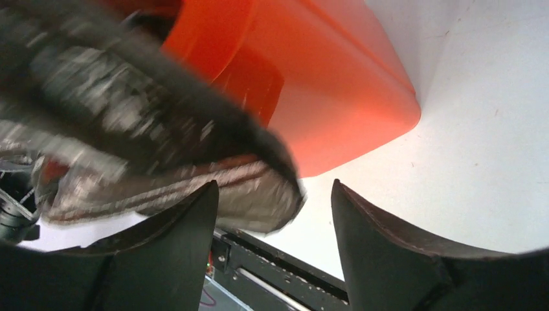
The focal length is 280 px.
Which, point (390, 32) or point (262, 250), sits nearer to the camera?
point (390, 32)

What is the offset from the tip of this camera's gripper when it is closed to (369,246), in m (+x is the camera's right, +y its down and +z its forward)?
(0.031, 0.011, -0.063)

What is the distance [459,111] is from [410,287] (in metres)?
0.38

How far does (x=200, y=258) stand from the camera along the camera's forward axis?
108 mm

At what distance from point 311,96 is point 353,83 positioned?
0.153ft

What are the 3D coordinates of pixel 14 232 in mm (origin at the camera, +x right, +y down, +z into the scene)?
(-387, 114, 408)

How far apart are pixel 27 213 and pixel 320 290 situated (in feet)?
1.55

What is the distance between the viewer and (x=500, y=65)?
1.116 ft

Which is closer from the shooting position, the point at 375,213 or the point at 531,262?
the point at 531,262

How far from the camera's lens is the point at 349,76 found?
0.23 meters

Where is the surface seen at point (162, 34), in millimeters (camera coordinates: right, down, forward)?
(-50, -53, 120)

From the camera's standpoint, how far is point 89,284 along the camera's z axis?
49 millimetres

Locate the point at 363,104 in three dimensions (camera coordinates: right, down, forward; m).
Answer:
(0.085, -0.050, 0.273)

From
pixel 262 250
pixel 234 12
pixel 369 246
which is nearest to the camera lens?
pixel 369 246

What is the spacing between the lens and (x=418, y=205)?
393 mm

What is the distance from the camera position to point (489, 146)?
34.3 centimetres

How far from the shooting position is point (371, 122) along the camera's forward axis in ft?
1.04

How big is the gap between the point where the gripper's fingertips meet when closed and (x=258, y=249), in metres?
0.49

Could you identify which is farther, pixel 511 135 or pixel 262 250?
pixel 262 250

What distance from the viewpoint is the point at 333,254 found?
0.48m

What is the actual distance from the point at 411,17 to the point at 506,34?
124 millimetres

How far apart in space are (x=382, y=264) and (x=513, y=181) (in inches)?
13.90

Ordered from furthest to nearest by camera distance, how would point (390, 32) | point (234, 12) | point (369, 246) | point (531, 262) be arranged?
point (390, 32) → point (234, 12) → point (369, 246) → point (531, 262)

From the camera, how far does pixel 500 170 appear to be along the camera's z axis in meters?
0.33

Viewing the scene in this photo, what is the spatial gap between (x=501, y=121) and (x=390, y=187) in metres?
0.16

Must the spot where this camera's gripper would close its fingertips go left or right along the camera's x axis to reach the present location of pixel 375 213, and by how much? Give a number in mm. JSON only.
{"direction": "right", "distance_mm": 37}

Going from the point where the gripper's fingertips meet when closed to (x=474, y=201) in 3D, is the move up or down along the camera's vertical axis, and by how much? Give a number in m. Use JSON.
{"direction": "down", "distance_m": 0.041}
